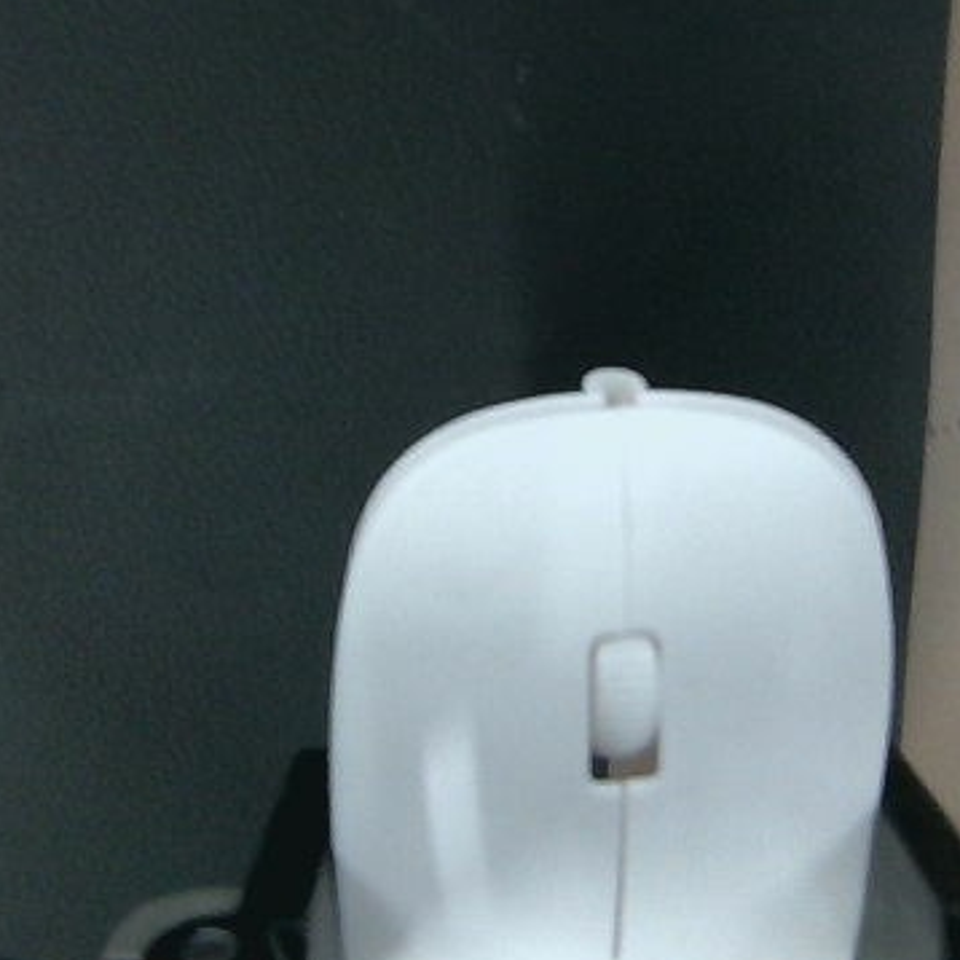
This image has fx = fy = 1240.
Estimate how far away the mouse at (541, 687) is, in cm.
12.4
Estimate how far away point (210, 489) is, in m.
0.191
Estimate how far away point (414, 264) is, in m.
0.185
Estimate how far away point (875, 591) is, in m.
0.123
